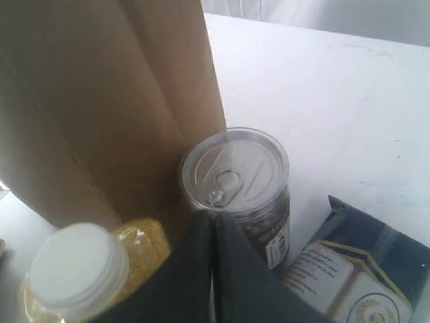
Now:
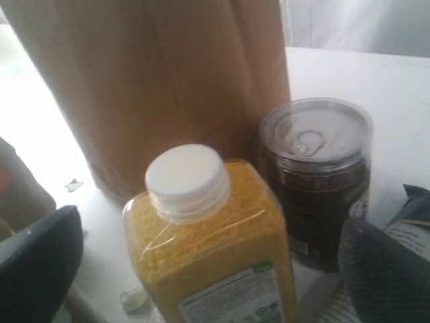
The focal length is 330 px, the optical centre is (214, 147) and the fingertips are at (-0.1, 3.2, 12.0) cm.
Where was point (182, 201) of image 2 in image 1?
[66, 305]
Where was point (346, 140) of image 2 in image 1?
[263, 184]
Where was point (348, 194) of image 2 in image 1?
[264, 235]
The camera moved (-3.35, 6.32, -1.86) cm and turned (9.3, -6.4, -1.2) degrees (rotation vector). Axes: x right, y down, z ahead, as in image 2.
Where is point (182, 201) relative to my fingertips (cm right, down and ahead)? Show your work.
Same point in image 1: (66, 305)
Lens distortion: small
Without the rotation = (66, 305) rotated by (-9.3, 6.4, 1.2) degrees = (93, 365)
Parallax in y = 365 - 201 = 164 px
Pixels from centre = 365 - 147 = 218 px
Depth = (focal length × move down - pixels from centre × move ahead) / parallax = (330 × 6.32 - 218 × (-1.86)) / 164 = (2085.6 - (-405.48)) / 164 = 2491.08 / 164 = 15.2 cm
Right of the camera = (x - centre x) × depth / focal length = (182 - 214) × 15.2 / 330 = -1.5 cm
Down from the camera = (y - centre y) × depth / focal length = (201 - 147) × 15.2 / 330 = 2.5 cm
From the fingertips = (right, down, depth) - fingertips = (-1.5, 2.5, 15.2) - (-0.1, 3.2, 12.0) = (-1.4, -0.7, 3.2) cm
If I closed now, would that point be between the fingertips? no
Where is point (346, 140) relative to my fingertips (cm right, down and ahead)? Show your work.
Same point in image 1: (263, 184)
Lens distortion: small
Without the rotation = (263, 184) rotated by (-9.3, 6.4, 1.2) degrees = (302, 243)
Parallax in y = 243 - 140 = 103 px
Pixels from centre = 243 - 147 = 96 px
Depth = (focal length × move down - pixels from centre × move ahead) / parallax = (330 × 6.32 - 96 × (-1.86)) / 103 = (2085.6 - (-178.56)) / 103 = 2264.16 / 103 = 22.0 cm
Right of the camera = (x - centre x) × depth / focal length = (346 - 214) × 22.0 / 330 = 8.8 cm
Down from the camera = (y - centre y) × depth / focal length = (140 - 147) × 22.0 / 330 = -0.5 cm
From the fingertips = (right, down, depth) - fingertips = (8.8, -0.5, 22.0) - (-0.1, 3.2, 12.0) = (8.9, -3.7, 10.0) cm
If I closed now, would that point be between the fingertips? no
